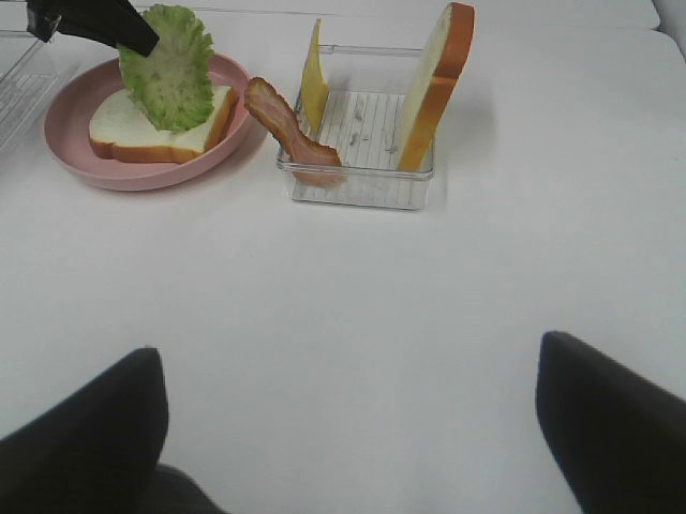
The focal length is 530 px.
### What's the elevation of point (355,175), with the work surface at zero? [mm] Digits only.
39

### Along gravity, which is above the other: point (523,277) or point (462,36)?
point (462,36)

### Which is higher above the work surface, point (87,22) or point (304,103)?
point (87,22)

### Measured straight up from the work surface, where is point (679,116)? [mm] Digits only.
0

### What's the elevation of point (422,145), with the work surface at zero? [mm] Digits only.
47

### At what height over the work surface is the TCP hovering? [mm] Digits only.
236

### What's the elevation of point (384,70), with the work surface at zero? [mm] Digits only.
21

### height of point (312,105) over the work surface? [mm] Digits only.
26

